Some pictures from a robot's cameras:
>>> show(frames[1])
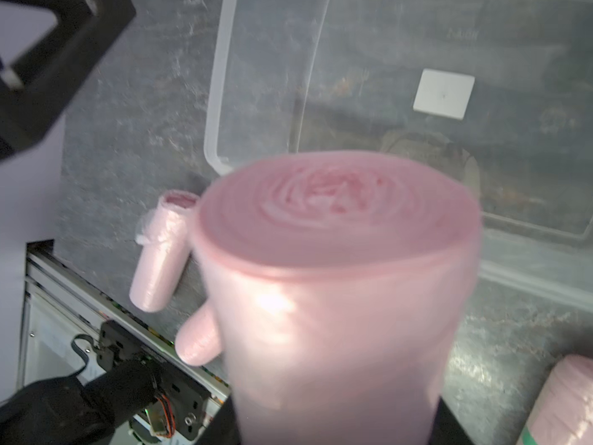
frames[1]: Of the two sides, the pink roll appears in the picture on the right.
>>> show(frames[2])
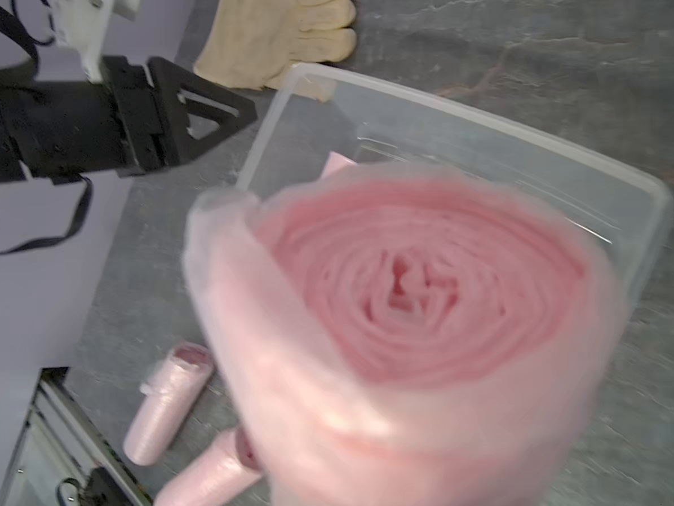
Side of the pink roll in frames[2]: left.
